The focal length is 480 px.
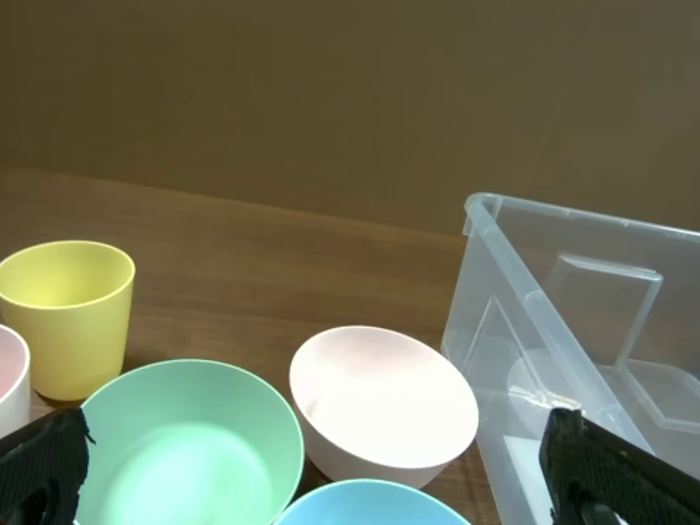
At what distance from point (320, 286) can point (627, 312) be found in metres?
0.272

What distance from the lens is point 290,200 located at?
0.618m

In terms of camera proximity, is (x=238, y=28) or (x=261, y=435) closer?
(x=261, y=435)

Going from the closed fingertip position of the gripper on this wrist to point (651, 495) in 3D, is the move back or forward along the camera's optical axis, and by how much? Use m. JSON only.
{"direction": "back", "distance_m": 0.027}

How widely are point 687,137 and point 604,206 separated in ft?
0.380

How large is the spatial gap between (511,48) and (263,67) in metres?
0.277

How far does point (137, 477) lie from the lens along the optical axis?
0.836 ft

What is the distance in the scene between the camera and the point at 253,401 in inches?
10.97

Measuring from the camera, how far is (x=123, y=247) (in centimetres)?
45.7

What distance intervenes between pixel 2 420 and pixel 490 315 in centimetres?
27.3

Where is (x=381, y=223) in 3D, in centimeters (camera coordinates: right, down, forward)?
(4.0, -5.1, 62.9)

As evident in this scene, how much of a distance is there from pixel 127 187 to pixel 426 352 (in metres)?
0.440

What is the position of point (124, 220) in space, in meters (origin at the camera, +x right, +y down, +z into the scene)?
(-0.247, -0.045, 0.501)

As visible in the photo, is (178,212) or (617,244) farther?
(178,212)

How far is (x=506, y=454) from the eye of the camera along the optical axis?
279 mm

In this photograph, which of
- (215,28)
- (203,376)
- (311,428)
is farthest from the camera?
(215,28)

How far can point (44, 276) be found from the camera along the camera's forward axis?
290mm

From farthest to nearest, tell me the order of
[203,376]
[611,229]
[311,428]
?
[611,229]
[203,376]
[311,428]

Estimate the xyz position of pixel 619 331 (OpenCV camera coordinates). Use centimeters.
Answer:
(23.5, 6.1, 42.9)

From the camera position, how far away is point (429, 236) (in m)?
0.628

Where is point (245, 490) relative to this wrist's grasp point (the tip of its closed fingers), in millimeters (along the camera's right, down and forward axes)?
(-52, 96, 169)

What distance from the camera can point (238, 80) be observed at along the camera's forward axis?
54.1 centimetres

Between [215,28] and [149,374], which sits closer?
[149,374]

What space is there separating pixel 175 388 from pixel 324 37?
16.26 inches

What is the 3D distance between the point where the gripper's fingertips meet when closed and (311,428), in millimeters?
174

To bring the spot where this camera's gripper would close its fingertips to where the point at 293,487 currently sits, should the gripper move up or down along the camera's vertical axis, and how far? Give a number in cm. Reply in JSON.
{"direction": "down", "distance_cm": 7.2}

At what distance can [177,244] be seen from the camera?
0.481m
